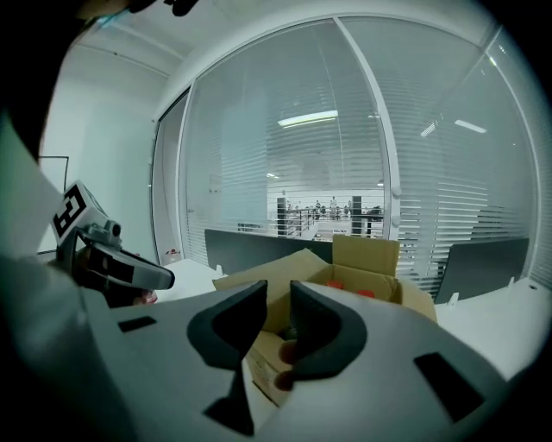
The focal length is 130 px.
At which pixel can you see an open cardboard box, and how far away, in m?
(370, 255), 0.270 m

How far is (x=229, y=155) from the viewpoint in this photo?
65.4cm

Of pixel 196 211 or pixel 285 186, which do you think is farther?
pixel 196 211

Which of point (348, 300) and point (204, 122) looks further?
point (204, 122)

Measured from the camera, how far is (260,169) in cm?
58.7

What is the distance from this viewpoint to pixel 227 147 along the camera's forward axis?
0.66m

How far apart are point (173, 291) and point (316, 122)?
3.180ft

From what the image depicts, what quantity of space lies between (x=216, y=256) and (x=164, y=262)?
1.60 meters

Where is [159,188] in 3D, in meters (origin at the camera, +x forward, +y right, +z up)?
(1.511, -1.746, 0.418)

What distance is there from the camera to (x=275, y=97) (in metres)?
0.51

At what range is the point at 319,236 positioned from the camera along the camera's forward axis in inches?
19.63

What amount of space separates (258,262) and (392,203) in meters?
0.56

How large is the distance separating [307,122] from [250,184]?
382 mm

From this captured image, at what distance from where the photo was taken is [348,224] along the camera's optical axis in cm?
44.7

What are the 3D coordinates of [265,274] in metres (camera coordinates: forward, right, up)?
(0.270, -0.026, -0.125)

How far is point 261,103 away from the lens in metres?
0.54

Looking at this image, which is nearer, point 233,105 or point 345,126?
point 345,126

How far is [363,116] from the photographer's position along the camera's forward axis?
0.37 m
